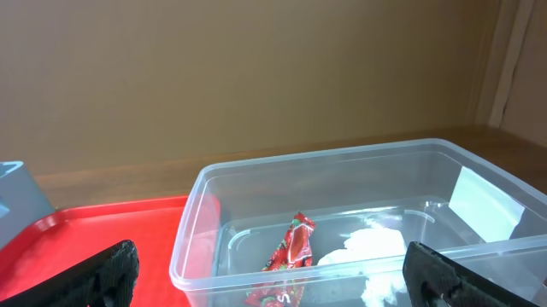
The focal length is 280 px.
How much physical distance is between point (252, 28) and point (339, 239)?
407 millimetres

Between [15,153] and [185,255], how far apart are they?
2.067ft

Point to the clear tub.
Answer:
(343, 184)

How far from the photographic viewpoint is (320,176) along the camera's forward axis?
13.94 inches

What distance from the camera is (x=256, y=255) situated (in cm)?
33.4

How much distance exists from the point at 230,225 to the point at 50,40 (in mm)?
491

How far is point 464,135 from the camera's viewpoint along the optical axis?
582mm

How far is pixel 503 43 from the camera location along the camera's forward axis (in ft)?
1.821

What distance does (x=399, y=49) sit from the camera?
554 millimetres

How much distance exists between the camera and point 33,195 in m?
0.434

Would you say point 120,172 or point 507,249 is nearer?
point 507,249

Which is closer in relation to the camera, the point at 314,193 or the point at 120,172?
the point at 314,193

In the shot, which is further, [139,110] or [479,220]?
[139,110]

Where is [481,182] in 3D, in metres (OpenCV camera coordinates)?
(0.226, 0.033, 0.295)

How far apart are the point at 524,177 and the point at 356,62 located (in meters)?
0.339

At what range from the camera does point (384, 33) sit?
0.540 metres

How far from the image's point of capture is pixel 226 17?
51.4cm

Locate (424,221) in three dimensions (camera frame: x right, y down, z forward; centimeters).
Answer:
(19.3, 8.7, 34.6)
